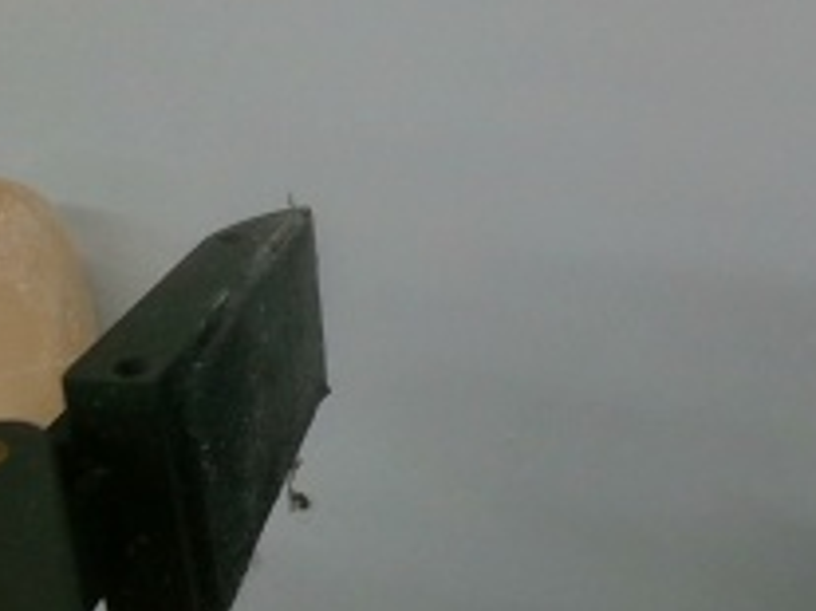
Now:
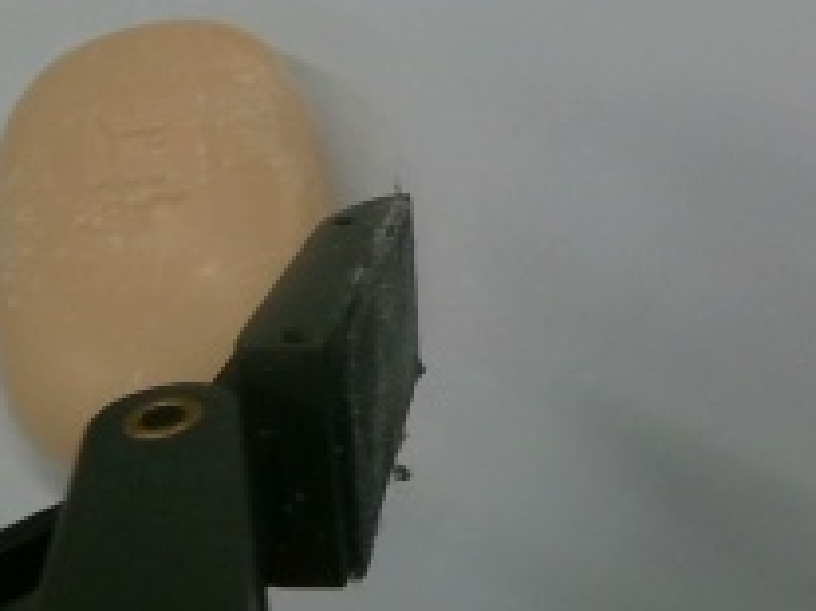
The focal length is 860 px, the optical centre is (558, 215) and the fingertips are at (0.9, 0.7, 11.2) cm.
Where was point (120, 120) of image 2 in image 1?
out of view
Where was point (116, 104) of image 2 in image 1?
out of view
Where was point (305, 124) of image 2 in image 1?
[65, 250]
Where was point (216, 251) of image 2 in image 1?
out of view
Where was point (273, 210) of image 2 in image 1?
[16, 332]
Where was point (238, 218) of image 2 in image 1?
out of view
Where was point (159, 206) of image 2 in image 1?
out of view
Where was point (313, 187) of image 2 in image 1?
[68, 305]
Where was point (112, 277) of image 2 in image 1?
out of view
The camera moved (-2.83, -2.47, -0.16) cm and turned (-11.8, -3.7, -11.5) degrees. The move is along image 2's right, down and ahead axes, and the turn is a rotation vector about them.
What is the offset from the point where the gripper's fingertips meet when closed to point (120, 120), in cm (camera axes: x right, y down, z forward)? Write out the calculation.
In image 1: out of view, so can't triangulate
Estimated depth ≈ 14.4 cm
Right of the camera = (x − centre x) × depth / focal length = (120 − 558) × 14.4 / 860 = -7.3 cm
Down from the camera = (y − centre y) × depth / focal length = (120 − 215) × 14.4 / 860 = -1.6 cm
Offset = (right, down, depth) − fingertips = (-7.3, -1.6, 14.4) − (0.9, 0.7, 11.2) = (-8.2, -2.3, 3.2) cm
Is that point where the fingertips would close? no
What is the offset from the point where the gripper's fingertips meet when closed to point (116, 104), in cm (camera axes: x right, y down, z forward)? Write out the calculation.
In image 1: out of view, so can't triangulate
Estimated depth ≈ 14.6 cm
Right of the camera = (x − centre x) × depth / focal length = (116 − 558) × 14.6 / 860 = -7.5 cm
Down from the camera = (y − centre y) × depth / focal length = (104 − 215) × 14.6 / 860 = -1.9 cm
Offset = (right, down, depth) − fingertips = (-7.5, -1.9, 14.6) − (0.9, 0.7, 11.2) = (-8.4, -2.6, 3.4) cm
Is that point where the fingertips would close? no
